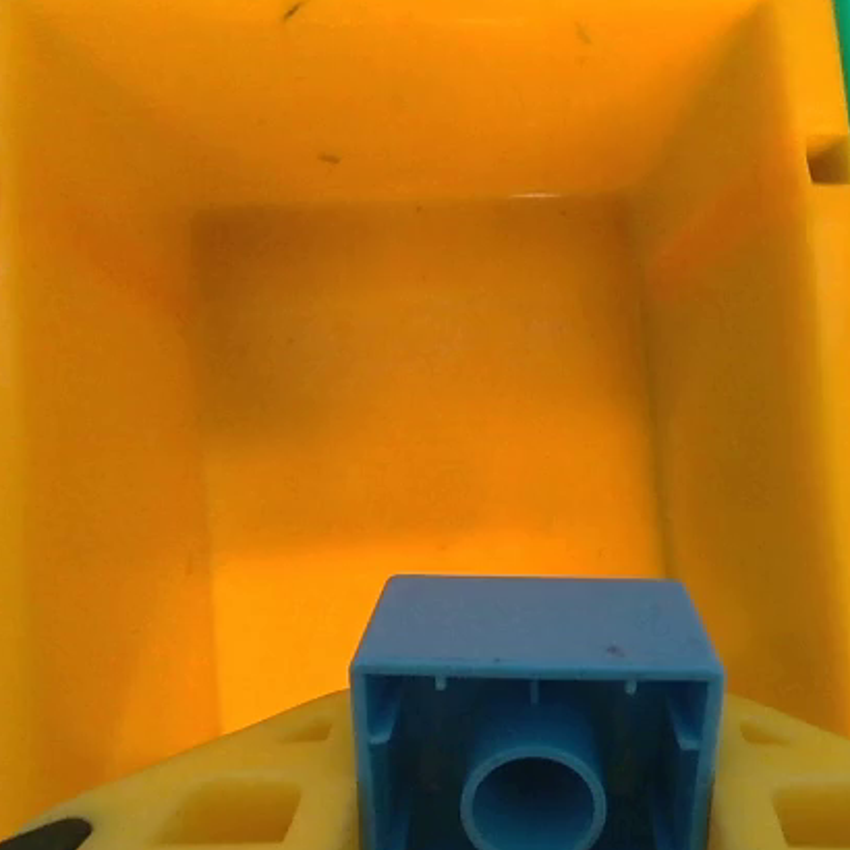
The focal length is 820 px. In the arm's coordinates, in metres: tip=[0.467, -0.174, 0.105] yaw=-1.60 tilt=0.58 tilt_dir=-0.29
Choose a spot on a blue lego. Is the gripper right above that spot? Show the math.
Blue lego: at (537, 714)
Spot straight below the gripper: (534, 737)
Error right in the image: about -0.004 m
Error up in the image: about 0.008 m
Image right, in the arm's axes = (cos(yaw), sin(yaw)) = (cos(-1.60), sin(-1.60)) = (-0.029, -1.000)
Image up, in the arm's axes = (-sin(yaw), cos(yaw)) = (1.000, -0.029)
Move = error right * image right + error up * image up = -0.004 * (-0.029, -1.000) + 0.008 * (1.000, -0.029) = (0.008, 0.004) m
New position = tip + move = (0.467, -0.174) + (0.008, 0.004) = (0.475, -0.170) m
Distance to move = sqrt(0.008^2 + 0.004^2) = 0.009 m
Lined up (within 0.02 m)? 0.009 < 0.02, so yes
